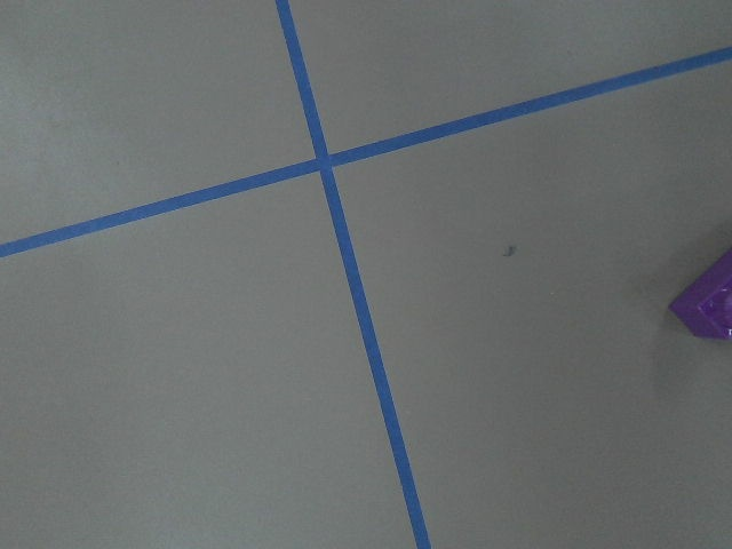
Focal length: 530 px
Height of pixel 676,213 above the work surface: 0 millimetres.
